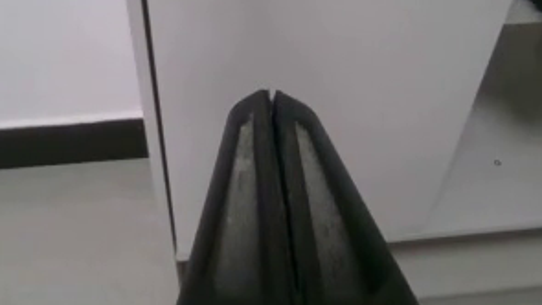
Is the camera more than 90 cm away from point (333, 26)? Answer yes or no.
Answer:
No.
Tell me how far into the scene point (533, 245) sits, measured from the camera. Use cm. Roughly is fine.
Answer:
82 cm.
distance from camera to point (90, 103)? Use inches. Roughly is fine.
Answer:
32 in.
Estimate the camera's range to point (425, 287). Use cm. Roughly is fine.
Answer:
78 cm.
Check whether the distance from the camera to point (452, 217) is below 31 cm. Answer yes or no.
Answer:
No.
